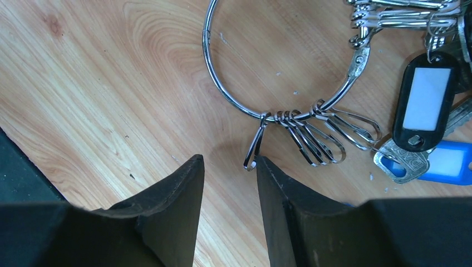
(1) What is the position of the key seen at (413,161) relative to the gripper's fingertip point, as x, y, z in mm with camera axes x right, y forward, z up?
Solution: (100, -25, 3)
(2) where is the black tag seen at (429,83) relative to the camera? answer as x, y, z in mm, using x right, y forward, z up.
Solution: (93, 111, 23)
